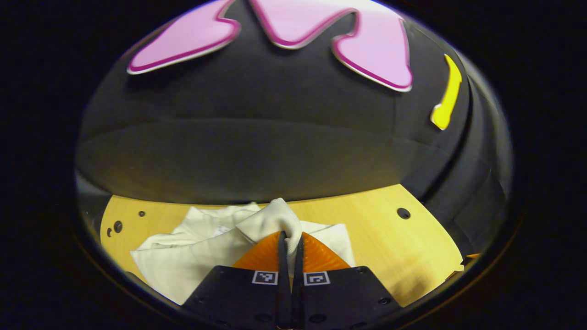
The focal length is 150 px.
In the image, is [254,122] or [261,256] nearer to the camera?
[261,256]

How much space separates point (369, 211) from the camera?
1.145 feet

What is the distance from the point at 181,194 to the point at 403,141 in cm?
46.9

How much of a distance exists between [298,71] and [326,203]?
0.345m

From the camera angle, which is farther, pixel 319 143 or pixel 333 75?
pixel 319 143

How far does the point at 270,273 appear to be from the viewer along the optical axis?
0.061m

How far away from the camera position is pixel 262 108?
13.8cm

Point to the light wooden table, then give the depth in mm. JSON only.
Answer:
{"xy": [390, 247], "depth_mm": 238}

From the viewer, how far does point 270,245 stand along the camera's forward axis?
106mm

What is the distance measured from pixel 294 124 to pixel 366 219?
32.1cm

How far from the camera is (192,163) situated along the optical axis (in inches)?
6.92

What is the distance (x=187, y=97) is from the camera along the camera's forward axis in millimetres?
103

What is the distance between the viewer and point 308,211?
13.46 inches

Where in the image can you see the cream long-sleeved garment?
[183,256]

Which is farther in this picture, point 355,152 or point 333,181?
point 333,181

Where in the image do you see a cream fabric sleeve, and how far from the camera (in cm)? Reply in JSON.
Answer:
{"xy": [270, 220], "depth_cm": 14.7}

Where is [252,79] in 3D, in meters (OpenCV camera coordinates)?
(-0.038, -0.094, 0.110)

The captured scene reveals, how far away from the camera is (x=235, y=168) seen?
0.204 metres

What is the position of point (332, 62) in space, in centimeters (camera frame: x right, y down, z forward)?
(4.0, -12.0, 10.6)

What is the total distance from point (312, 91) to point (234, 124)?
9.3cm
